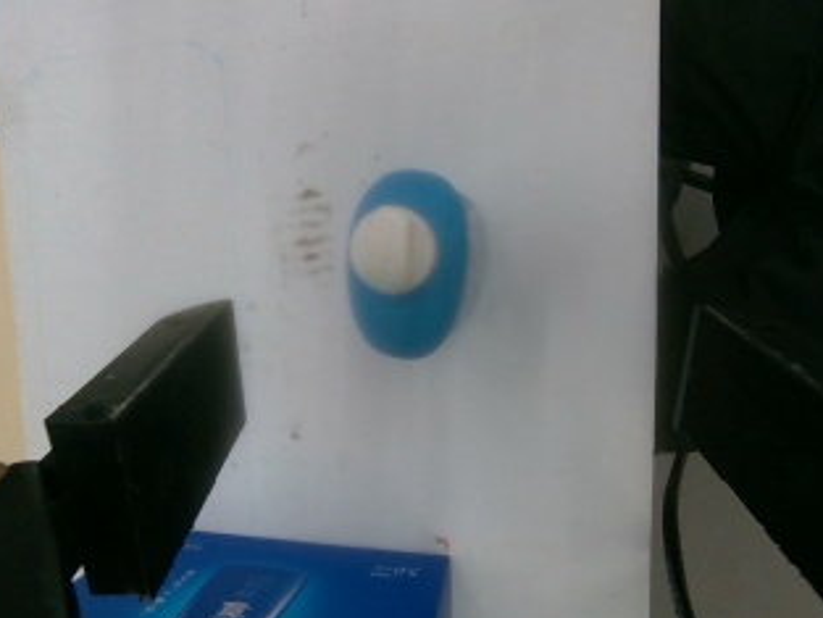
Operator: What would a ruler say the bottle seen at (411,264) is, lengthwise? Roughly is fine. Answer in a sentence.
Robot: Judging from the image, the bottle seen at (411,264) is about 3 inches long.
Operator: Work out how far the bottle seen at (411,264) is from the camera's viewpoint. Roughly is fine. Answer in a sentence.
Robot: The range from the camera to the bottle seen at (411,264) is 8 inches.
